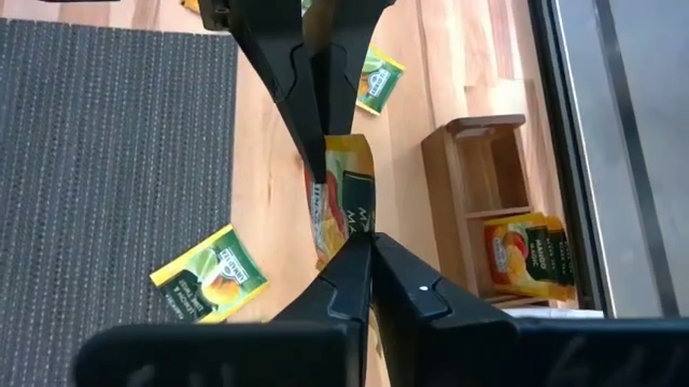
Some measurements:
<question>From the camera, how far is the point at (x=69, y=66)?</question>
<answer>31.2 cm.</answer>
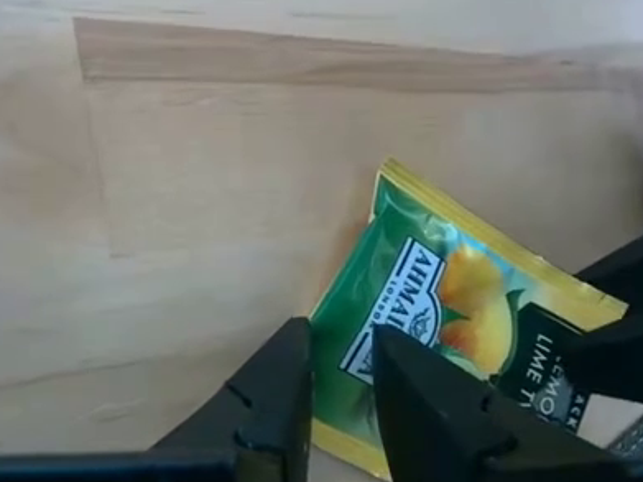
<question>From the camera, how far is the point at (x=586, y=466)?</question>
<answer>4.2 cm.</answer>
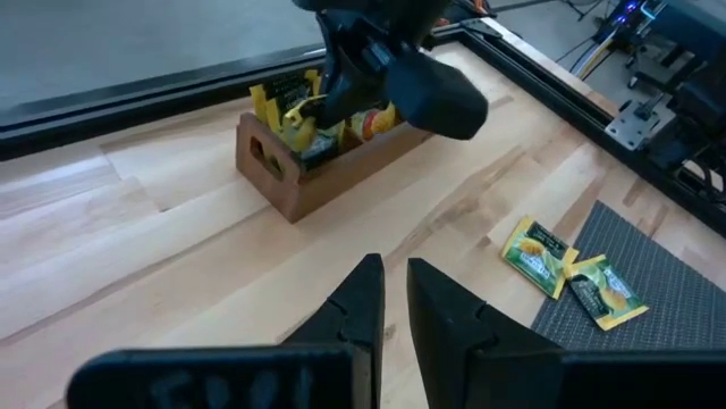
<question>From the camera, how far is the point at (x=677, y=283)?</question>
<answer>40.6 cm.</answer>
